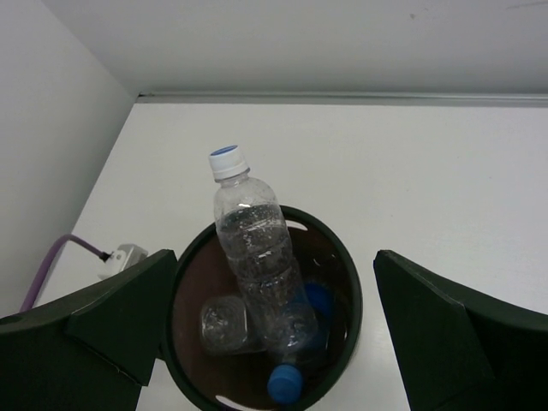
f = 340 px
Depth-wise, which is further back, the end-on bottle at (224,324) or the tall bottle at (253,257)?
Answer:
The end-on bottle is deeper.
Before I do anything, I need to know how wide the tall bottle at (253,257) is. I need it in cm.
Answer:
6.1 centimeters, roughly.
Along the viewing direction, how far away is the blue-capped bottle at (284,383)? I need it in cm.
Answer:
It's 30.7 centimeters away.
